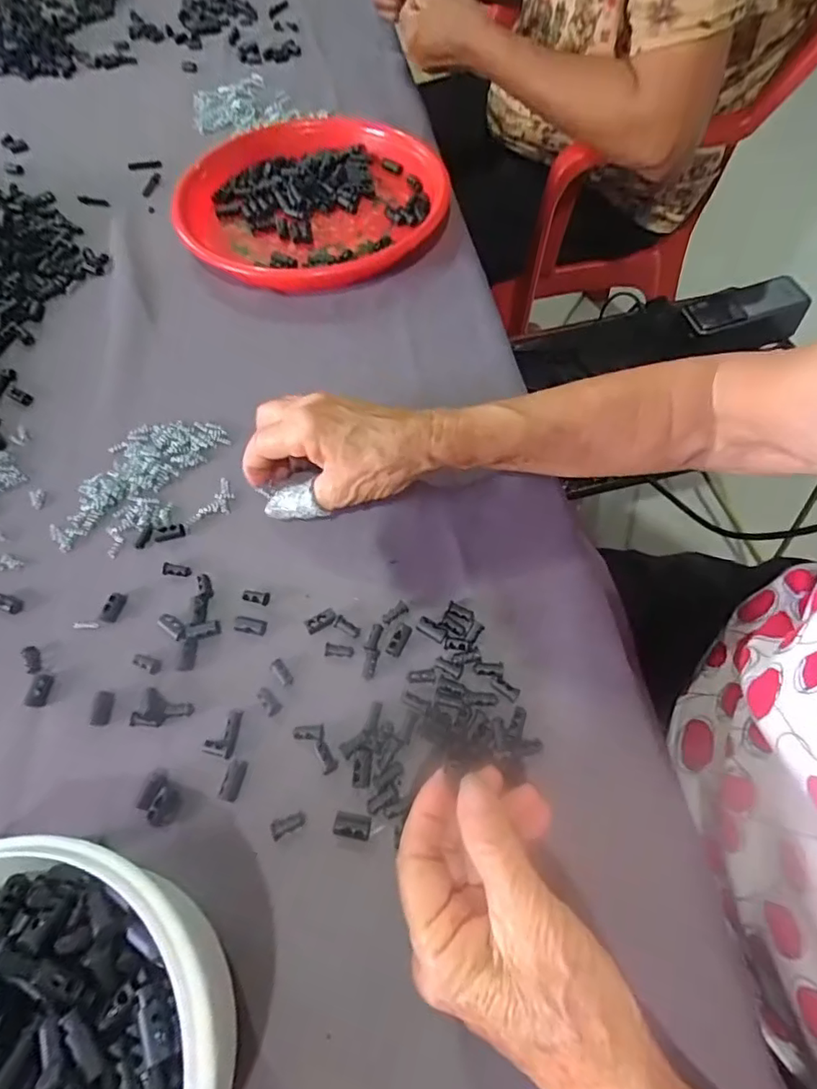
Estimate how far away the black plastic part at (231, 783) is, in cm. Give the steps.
Edges: (240, 759), (225, 802)
Actual size ≈ 2.4 cm
Apparent size = √((240 - 225)² + (802 - 759)²) = 46 px
Focal length ≈ 540 px
Distance from the camera = focal length · actual size / apparent size = 540 · 2.4 / 46 = 28.2 cm
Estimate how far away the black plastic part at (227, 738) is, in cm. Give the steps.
Edges: (233, 710), (217, 757)
Actual size ≈ 2.7 cm
Apparent size = √((233 - 217)² + (757 - 710)²) = 50 px
Distance from the camera = focal length · actual size / apparent size = 540 · 2.7 / 50 = 29.2 cm
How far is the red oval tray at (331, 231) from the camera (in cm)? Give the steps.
Edges: (170, 213), (451, 196)
Actual size ≈ 26.9 cm
Apparent size = √((451 - 170)² + (213 - 196)²) = 282 px
Distance from the camera = focal length · actual size / apparent size = 540 · 26.9 / 282 = 51.5 cm
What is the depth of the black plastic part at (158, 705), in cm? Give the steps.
Edges: (132, 712), (193, 712)
Actual size ≈ 3.4 cm
Apparent size = 193 - 132 = 61 px
Distance from the camera = focal length · actual size / apparent size = 540 · 3.4 / 61 = 30.1 cm
